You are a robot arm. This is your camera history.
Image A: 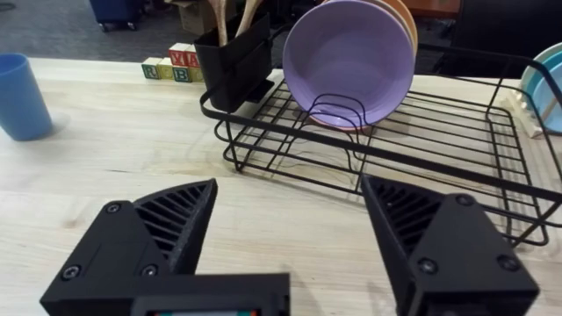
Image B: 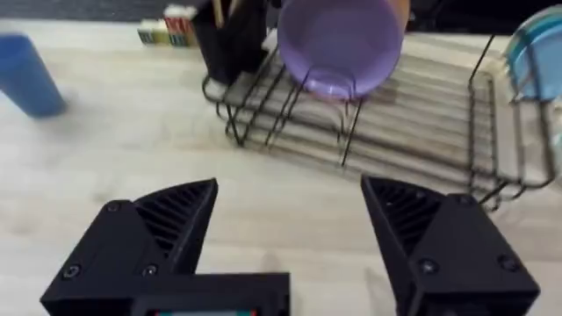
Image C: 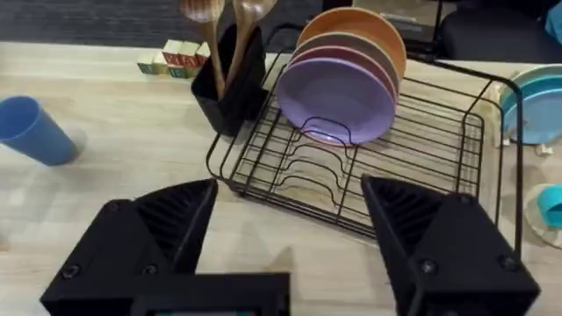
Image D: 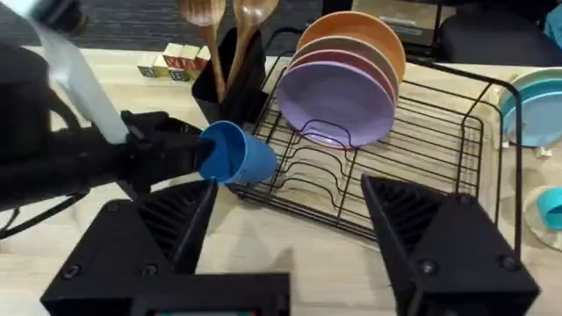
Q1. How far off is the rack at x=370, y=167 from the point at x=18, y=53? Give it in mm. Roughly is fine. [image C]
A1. 728

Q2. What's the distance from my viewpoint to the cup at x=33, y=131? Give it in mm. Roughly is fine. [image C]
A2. 450

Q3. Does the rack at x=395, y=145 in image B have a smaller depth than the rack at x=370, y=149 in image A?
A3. No.

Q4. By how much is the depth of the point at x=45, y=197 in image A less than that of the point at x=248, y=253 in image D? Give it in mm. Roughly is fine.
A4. 88

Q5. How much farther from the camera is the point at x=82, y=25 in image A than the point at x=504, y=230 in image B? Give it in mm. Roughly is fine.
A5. 2819

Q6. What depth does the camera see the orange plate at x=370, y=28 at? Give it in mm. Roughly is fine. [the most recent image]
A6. 474

